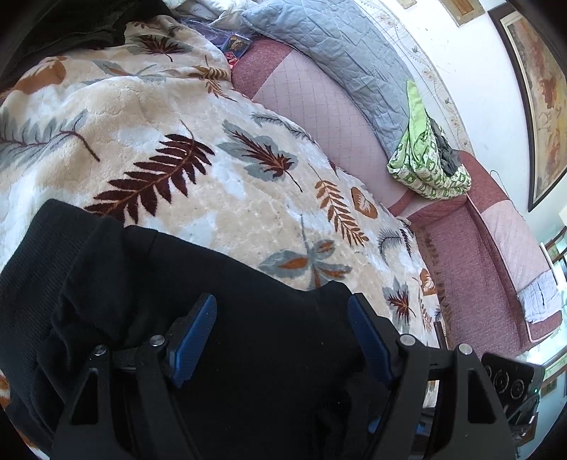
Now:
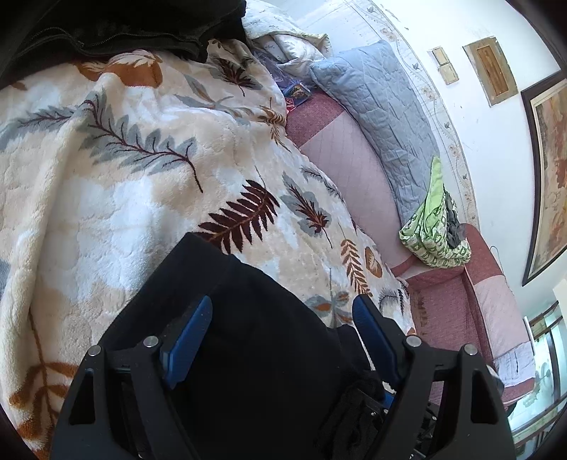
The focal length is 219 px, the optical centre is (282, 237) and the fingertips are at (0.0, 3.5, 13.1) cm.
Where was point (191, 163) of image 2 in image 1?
[79, 134]
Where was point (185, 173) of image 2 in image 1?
[72, 146]
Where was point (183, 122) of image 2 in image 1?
[76, 100]
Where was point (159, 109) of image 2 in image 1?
[59, 100]
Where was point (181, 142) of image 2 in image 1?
[72, 118]
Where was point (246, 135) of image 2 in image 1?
[159, 90]
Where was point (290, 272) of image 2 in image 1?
[236, 227]
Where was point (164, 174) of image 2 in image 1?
[50, 156]
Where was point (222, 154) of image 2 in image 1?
[122, 115]
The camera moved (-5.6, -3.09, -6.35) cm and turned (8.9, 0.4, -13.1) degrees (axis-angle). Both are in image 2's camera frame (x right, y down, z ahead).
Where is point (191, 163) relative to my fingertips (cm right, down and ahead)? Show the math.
In image 1: (79, 134)
Lens distortion: too large to triangulate
Estimated depth ≈ 17.4 cm
Right of the camera ≈ -8.0 cm
Down from the camera ≈ -6.6 cm
Offset = (right, down, depth) - fingertips = (-8.0, -6.6, 17.4) - (0.0, 3.5, 13.1) = (-8.0, -10.1, 4.3) cm
If I closed now, would that point be between the fingertips? no
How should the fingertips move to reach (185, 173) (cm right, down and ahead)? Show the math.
In image 1: (72, 146)
Lens distortion: too large to triangulate
Estimated depth ≈ 16.7 cm
Right of the camera ≈ -8.2 cm
Down from the camera ≈ -5.5 cm
Offset = (right, down, depth) - fingertips = (-8.2, -5.5, 16.7) - (0.0, 3.5, 13.1) = (-8.2, -9.0, 3.6) cm
If I closed now, would that point be between the fingertips? no
